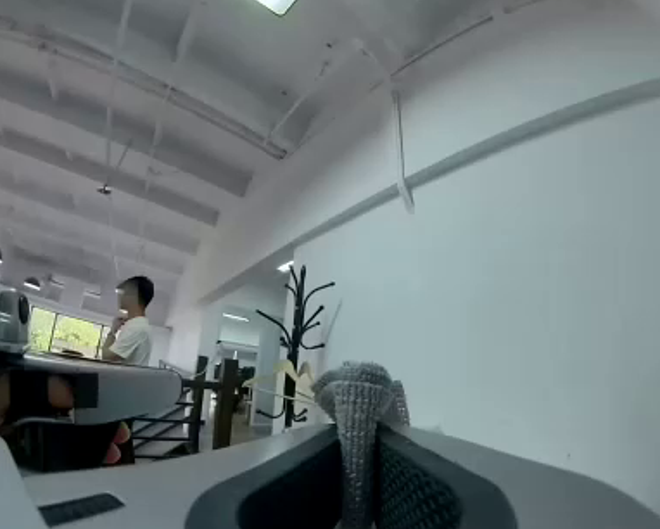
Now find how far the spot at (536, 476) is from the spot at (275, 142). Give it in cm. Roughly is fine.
303 centimeters.
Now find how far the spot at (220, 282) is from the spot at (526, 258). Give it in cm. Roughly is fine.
331 centimeters.
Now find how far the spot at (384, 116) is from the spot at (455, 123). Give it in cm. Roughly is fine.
62 centimeters.
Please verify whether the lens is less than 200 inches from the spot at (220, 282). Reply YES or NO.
YES.
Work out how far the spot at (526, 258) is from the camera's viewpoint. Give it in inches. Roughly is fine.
29 inches.
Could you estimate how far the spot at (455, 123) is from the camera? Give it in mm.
1111 millimeters.
